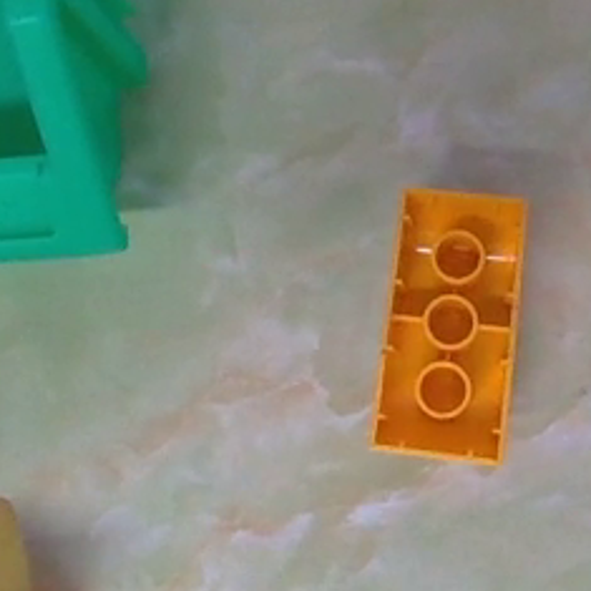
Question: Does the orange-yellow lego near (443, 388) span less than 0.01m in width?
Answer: no

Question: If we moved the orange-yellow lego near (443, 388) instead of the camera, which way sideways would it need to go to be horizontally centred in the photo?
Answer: left

